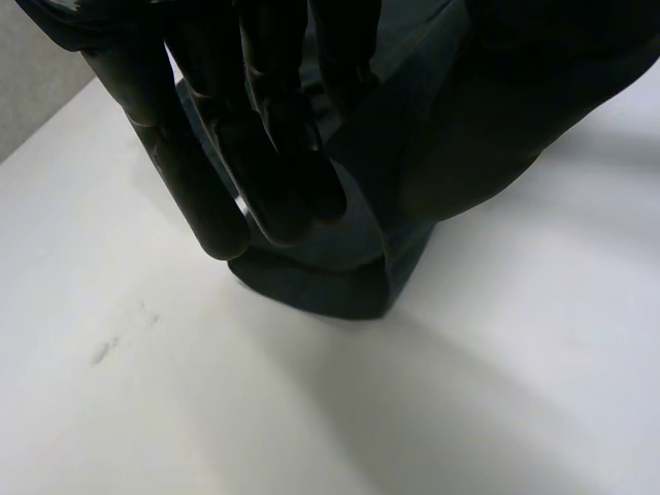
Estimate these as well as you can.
Say the depth of the point at (x=18, y=80). Its depth is about 657 mm.
Say the depth of the point at (x=36, y=152). Its depth is about 634 mm.
Say the depth of the point at (x=264, y=292). Its depth is about 300 mm.
Say the depth of the point at (x=15, y=126). Its depth is about 677 mm.
